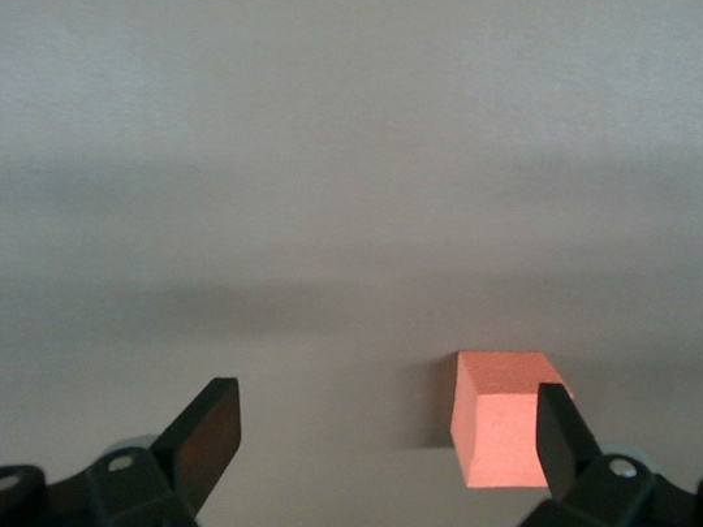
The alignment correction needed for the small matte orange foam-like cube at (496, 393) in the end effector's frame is 5.5 cm to the right and 5.0 cm down.
